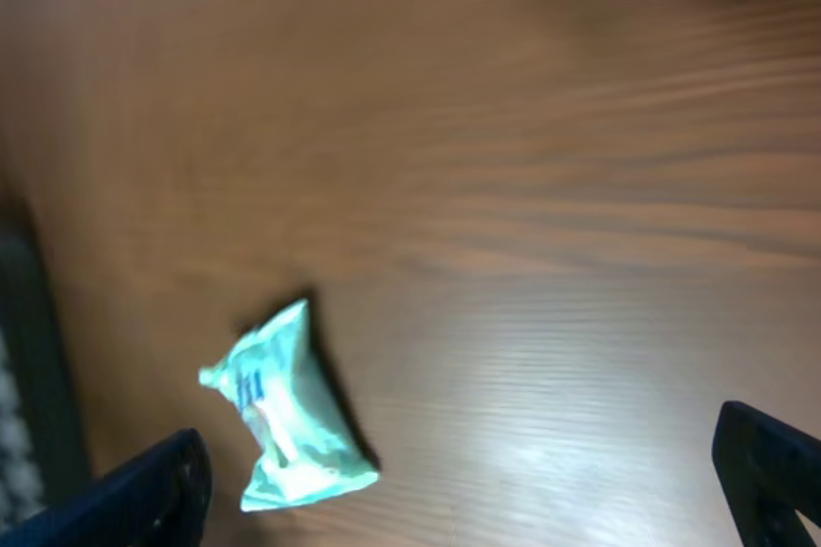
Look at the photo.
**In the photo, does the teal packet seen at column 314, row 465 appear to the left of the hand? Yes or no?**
yes

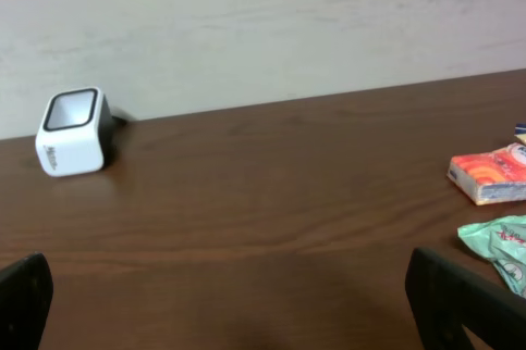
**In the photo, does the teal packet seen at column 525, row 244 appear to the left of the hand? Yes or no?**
no

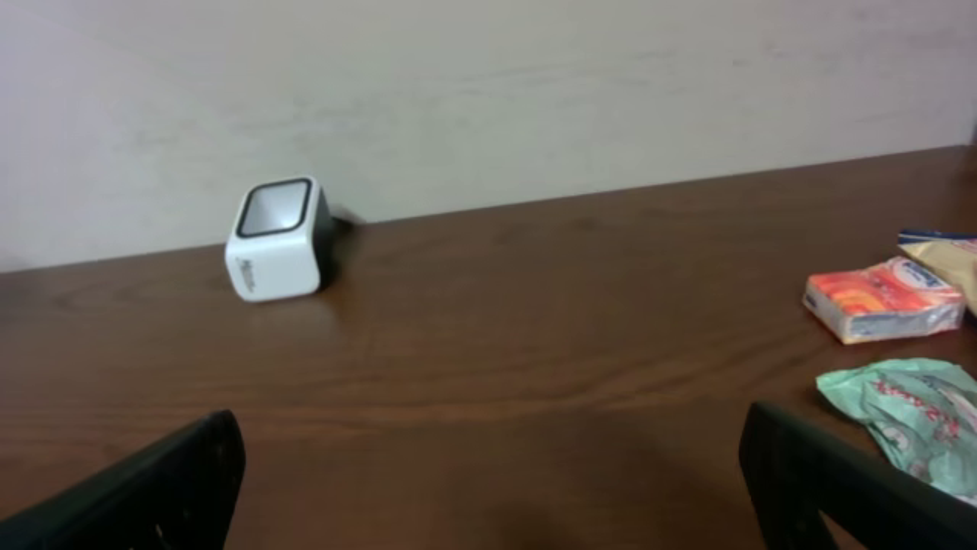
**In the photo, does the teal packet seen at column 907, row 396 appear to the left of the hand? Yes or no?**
no

